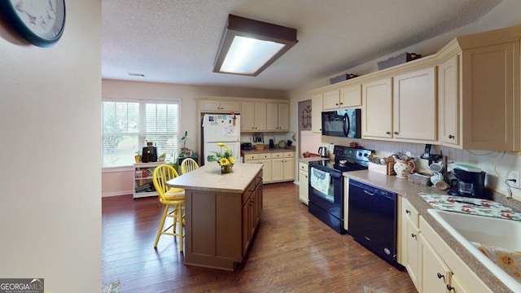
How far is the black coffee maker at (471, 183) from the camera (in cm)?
172.9
